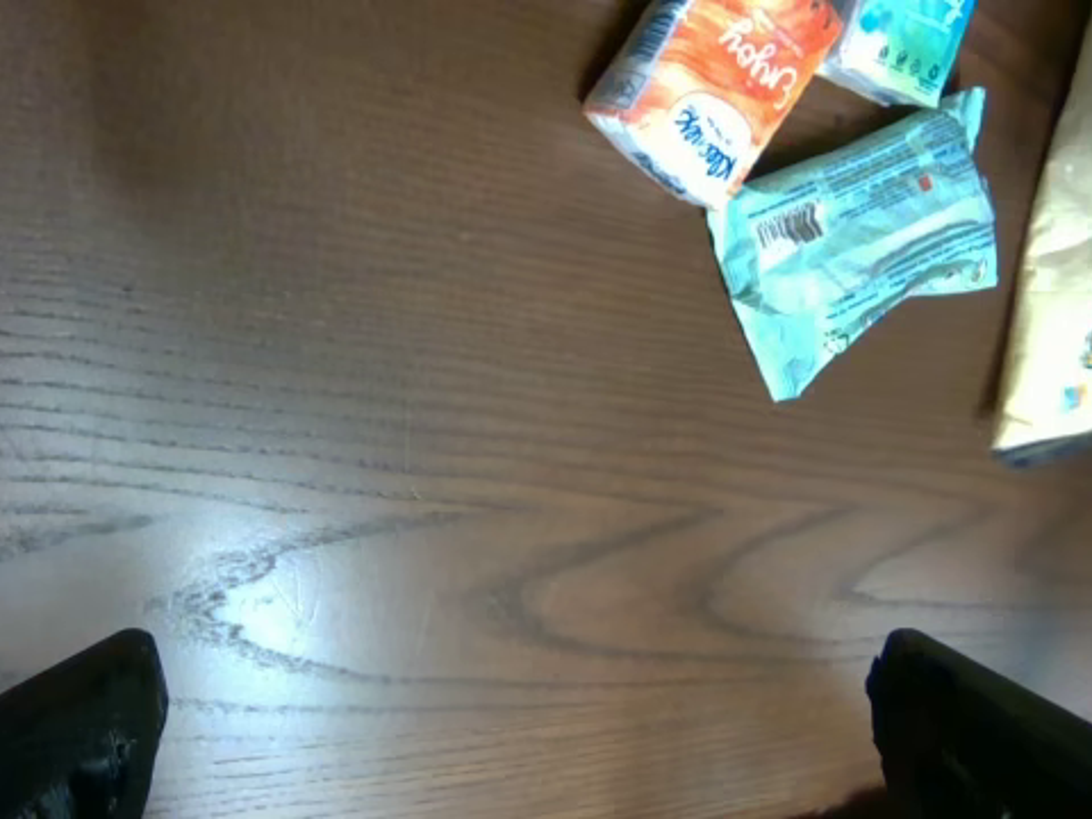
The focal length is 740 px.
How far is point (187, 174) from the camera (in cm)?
20.2
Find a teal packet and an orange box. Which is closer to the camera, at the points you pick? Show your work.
Teal packet: at (856, 230), depth ≈ 26.0 cm
Orange box: at (699, 89), depth ≈ 21.8 cm
Comparison: 21.8 < 26.0
Closer: orange box
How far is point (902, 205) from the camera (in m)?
0.264
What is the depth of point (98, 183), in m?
0.194
